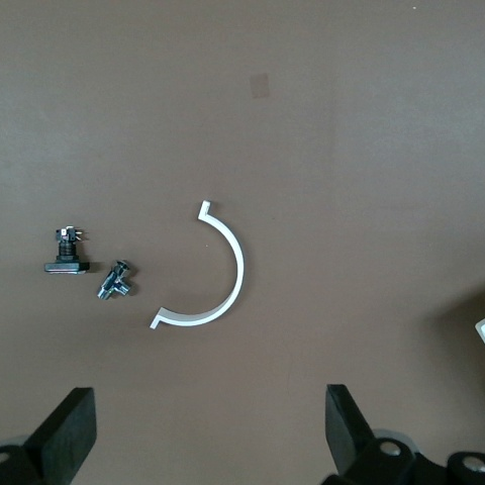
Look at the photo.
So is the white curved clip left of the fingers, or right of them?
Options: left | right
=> left
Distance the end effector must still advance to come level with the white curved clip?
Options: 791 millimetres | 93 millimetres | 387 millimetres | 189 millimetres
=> 387 millimetres
